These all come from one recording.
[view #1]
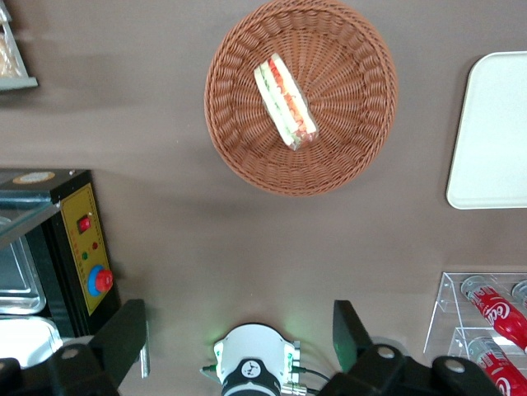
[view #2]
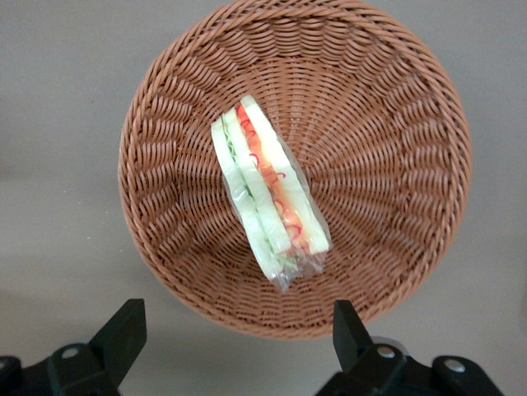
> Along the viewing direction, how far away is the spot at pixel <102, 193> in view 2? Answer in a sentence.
Its depth is about 32.4 centimetres.
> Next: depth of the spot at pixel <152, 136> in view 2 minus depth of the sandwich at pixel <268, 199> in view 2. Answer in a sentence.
Depth difference is 5.1 centimetres.
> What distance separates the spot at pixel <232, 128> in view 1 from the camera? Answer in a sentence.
Its depth is about 54.2 centimetres.
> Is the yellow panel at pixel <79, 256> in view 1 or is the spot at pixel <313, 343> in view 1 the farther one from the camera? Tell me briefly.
Probably the spot at pixel <313, 343> in view 1.
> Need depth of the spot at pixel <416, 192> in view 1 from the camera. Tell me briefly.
59.3 centimetres from the camera.
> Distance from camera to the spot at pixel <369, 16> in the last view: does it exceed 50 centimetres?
No
